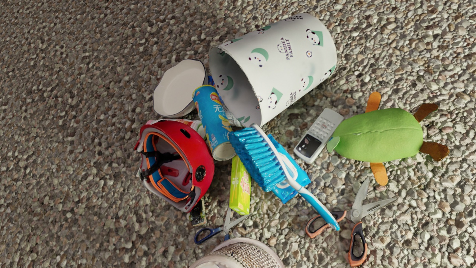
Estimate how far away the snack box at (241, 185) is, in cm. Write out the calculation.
Opposite edges: (239, 157), (237, 213)
Real size across the view ≈ 14.0 cm
Size in pixels = √((239 - 237)² + (213 - 157)²) = 56 px
Focal length ≈ 340 px
Depth = focal length · real size / size in pixels = 340 · 14.0 / 56 = 85.0 cm
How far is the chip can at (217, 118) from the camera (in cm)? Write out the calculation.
Opposite edges: (202, 85), (228, 159)
Real size across the view ≈ 20.4 cm
Size in pixels = √((228 - 202)² + (159 - 85)²) = 78 px
Depth = focal length · real size / size in pixels = 340 · 20.4 / 78 = 88.9 cm
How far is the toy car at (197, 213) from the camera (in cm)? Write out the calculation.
Opposite edges: (201, 198), (204, 224)
Real size across the view ≈ 7.0 cm
Size in pixels = √((204 - 201)² + (224 - 198)²) = 26 px
Depth = focal length · real size / size in pixels = 340 · 7.0 / 26 = 91.5 cm
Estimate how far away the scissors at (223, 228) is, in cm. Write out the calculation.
Opposite edges: (194, 241), (250, 214)
Real size across the view ≈ 16.1 cm
Size in pixels = √((250 - 194)² + (241 - 214)²) = 62 px
Depth = focal length · real size / size in pixels = 340 · 16.1 / 62 = 88.3 cm
